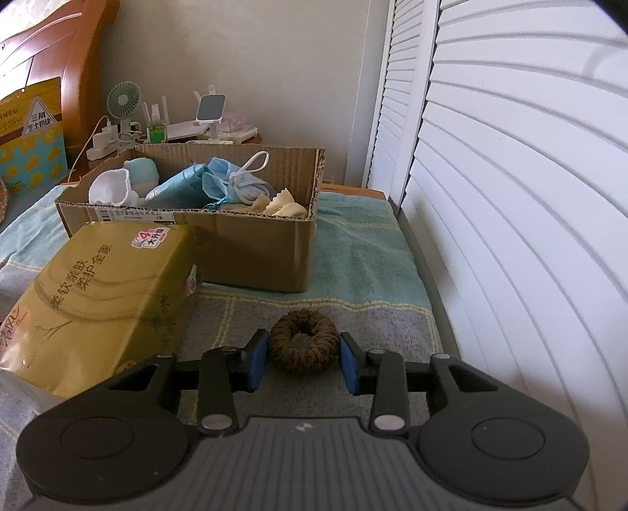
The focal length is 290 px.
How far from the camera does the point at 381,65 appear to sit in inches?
24.76

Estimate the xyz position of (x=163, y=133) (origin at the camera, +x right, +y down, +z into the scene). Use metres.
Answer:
(-0.360, -0.348, 0.632)

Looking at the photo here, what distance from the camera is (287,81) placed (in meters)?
0.721

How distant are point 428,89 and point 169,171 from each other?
1.027 ft

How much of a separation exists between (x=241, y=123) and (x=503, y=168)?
2.382 ft

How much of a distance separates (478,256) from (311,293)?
12.5cm

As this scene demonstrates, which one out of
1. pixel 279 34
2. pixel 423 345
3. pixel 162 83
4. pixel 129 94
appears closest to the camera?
pixel 423 345

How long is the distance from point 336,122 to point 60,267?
0.829 m

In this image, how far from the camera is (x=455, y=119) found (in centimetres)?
21.5

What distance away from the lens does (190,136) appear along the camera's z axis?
2.377 feet

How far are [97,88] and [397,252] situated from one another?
0.957m

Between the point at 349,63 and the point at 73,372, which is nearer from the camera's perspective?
the point at 73,372

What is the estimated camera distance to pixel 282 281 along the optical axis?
0.204m

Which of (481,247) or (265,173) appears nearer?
(481,247)

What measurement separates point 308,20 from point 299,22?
0.025 meters

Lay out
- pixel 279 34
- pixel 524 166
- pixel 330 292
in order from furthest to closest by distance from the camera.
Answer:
pixel 279 34 > pixel 330 292 > pixel 524 166

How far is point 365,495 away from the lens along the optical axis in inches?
1.44

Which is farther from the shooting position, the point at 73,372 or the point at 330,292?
the point at 330,292

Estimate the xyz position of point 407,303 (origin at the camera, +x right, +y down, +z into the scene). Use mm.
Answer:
(77, 25, 208)

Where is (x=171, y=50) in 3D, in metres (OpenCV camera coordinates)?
(-0.405, -0.671, 0.644)

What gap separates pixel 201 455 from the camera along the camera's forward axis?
44 mm

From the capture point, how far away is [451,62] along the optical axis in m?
0.208

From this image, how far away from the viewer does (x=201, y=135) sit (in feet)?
2.292
